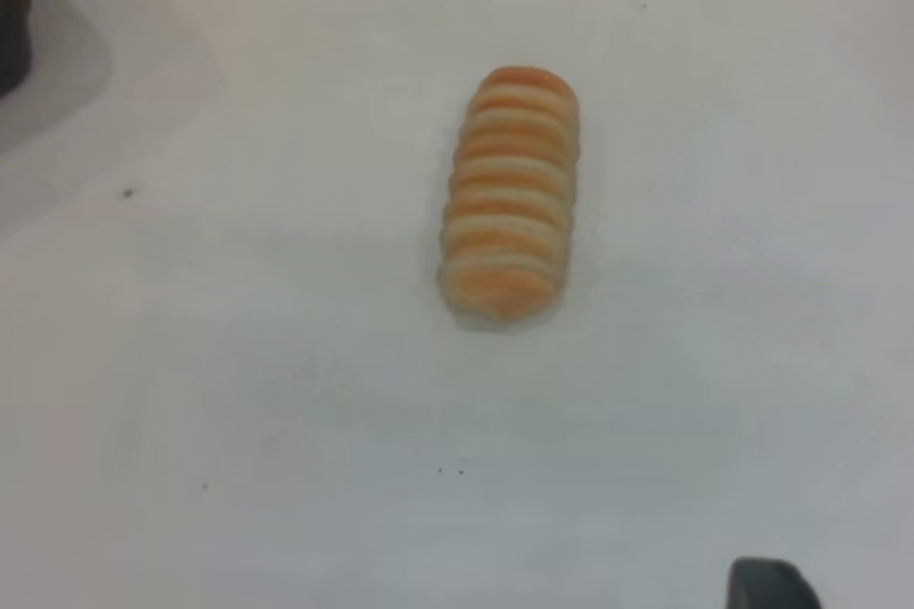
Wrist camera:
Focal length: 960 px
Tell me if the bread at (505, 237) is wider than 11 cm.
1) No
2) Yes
1) No
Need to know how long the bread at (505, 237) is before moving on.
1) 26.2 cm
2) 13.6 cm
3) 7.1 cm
2) 13.6 cm
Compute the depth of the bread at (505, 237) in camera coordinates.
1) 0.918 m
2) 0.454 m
2) 0.454 m
